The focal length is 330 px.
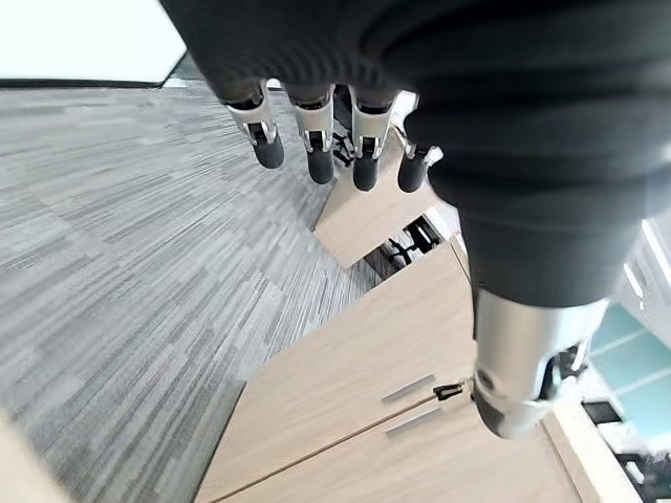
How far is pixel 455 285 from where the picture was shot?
2.012 ft

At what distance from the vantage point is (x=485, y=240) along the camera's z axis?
63 mm

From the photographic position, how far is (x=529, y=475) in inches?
12.35

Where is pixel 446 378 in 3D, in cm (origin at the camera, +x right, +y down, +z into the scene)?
(14.5, 15.5, 46.6)

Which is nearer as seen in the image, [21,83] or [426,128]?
[426,128]

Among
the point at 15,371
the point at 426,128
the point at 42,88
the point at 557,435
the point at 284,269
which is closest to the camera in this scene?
the point at 426,128

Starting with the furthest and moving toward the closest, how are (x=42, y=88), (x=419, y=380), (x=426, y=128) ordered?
(x=42, y=88) > (x=419, y=380) > (x=426, y=128)

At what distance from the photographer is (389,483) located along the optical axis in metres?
0.41

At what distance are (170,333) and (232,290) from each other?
349 millimetres

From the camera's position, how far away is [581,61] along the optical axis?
0.04 m

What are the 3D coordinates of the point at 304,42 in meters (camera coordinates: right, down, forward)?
(-0.008, -0.049, 0.071)

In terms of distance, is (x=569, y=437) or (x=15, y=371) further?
(x=15, y=371)

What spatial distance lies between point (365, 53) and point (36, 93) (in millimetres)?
1520

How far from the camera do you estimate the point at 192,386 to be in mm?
935

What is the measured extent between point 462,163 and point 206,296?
123.1 centimetres

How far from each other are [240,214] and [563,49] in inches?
67.95

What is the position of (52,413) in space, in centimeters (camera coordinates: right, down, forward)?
(-58.3, 28.9, 65.5)

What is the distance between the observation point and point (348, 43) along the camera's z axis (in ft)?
0.22

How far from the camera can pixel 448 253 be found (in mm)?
715

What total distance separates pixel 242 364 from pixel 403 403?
2.636 ft

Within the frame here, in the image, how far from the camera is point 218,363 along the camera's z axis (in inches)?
41.52

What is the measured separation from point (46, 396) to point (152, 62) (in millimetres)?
1458

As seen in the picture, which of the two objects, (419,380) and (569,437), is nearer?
(569,437)
